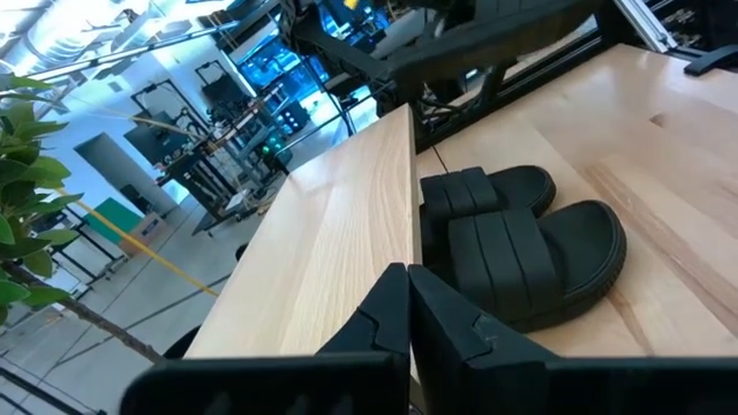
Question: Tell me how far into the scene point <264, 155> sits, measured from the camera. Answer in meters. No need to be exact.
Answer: 4.89m.

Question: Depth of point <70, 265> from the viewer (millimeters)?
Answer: 5134mm.

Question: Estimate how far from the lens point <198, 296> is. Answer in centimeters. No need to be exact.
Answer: 331cm.

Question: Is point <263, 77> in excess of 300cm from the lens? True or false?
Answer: True.

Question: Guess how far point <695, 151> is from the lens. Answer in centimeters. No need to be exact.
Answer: 34cm.

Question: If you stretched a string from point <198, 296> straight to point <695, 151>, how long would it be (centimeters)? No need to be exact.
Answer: 358cm.

